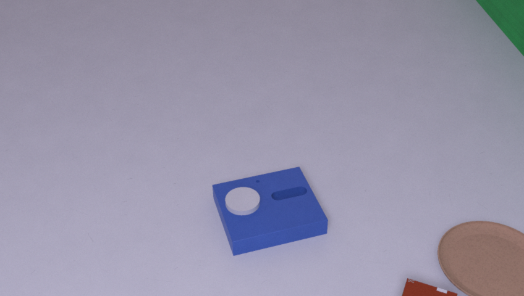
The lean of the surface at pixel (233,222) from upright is 90 degrees.
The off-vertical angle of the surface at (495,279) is 90 degrees.
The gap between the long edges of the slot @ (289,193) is 19 millimeters.
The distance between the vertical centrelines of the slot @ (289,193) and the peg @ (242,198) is 70 millimeters.
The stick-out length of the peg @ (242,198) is 8 millimeters.
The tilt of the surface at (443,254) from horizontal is 23 degrees.
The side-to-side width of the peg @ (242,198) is 50 millimeters.
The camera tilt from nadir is 51 degrees.
